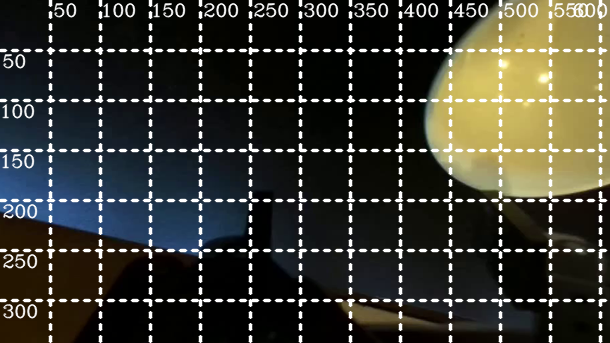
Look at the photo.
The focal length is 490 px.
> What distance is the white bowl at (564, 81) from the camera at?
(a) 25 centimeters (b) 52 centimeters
(a) 25 centimeters
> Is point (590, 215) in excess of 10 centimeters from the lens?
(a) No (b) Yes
(b) Yes
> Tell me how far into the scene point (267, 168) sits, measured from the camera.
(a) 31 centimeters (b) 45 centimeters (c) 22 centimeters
(a) 31 centimeters
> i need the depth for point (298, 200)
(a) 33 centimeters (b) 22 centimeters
(a) 33 centimeters
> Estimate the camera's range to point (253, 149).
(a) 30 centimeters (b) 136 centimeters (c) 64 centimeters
(a) 30 centimeters
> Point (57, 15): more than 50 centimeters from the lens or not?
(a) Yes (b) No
(b) No
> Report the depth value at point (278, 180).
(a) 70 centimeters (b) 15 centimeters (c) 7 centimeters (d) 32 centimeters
(d) 32 centimeters
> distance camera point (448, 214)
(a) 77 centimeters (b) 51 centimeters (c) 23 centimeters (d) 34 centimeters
(d) 34 centimeters
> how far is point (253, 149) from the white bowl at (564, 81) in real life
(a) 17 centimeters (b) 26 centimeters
(a) 17 centimeters
